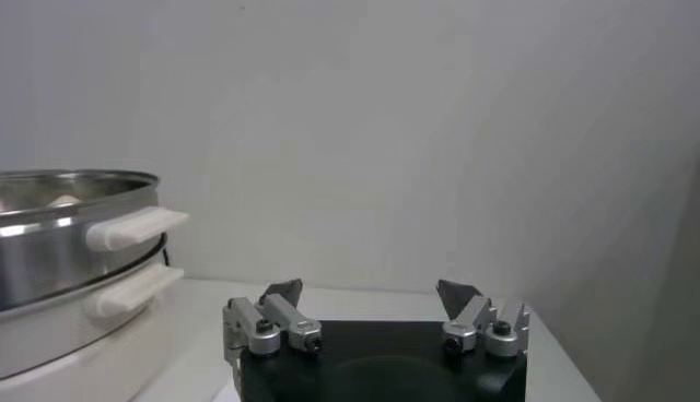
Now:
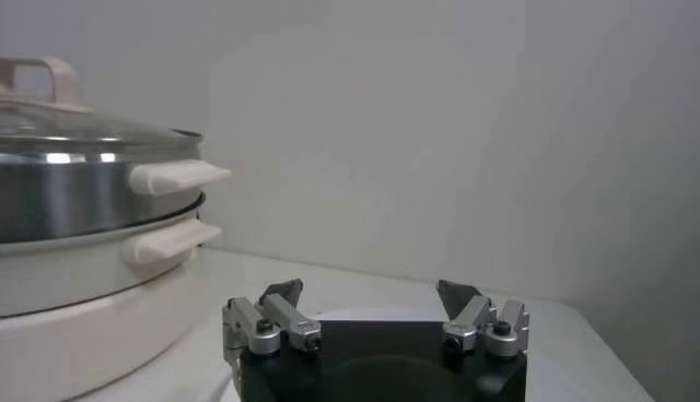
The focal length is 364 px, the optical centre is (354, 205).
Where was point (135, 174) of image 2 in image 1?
[90, 234]
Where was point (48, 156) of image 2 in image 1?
[2, 230]
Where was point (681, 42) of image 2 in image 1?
[593, 59]
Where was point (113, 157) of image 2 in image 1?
[68, 221]
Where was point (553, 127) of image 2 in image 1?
[492, 140]
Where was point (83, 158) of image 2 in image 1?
[38, 227]
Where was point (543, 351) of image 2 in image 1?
hidden
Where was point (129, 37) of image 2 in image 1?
[75, 76]
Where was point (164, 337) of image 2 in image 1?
[136, 381]
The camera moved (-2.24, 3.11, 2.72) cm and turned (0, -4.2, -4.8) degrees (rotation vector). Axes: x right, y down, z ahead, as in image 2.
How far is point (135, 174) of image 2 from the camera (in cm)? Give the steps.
Match in image 1: (90, 234)
Lens distortion: small
Without the rotation = (90, 234) rotated by (0, 4.2, 4.8) degrees = (127, 213)
Parallax in y = 213 - 174 = 39 px
Pixels from centre = 213 - 205 = 8 px
Depth = (focal length · move down - pixels from centre · move ahead) / parallax = (364 · 3.11 - 8 · 2.72) / 39 = (1132.04 - 21.76) / 39 = 1110.28 / 39 = 28.5 cm
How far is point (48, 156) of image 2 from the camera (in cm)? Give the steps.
Match in image 1: (2, 230)
Lens distortion: small
Without the rotation = (2, 230) rotated by (0, 4.2, 4.8) degrees = (50, 202)
Parallax in y = 202 - 156 = 46 px
Pixels from centre = 202 - 205 = -3 px
Depth = (focal length · move down - pixels from centre · move ahead) / parallax = (364 · 3.11 - (-3) · 2.72) / 46 = (1132.04 - (-8.16)) / 46 = 1140.2 / 46 = 24.8 cm
